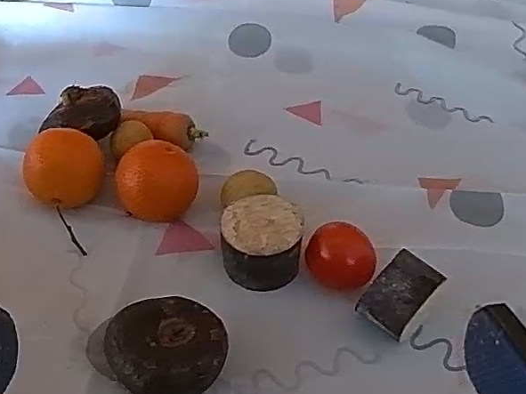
> If a vertical crop line were drawn between the red tomato-like fruit at (x=338, y=253) and the dark round fruit at (x=165, y=349), which side, right or left, should you keep to retain the dark round fruit at (x=165, y=349)?
left
> To find the red tomato-like fruit at (x=338, y=253) in the image after spotting the dark round fruit at (x=165, y=349), should I look right or left?
right
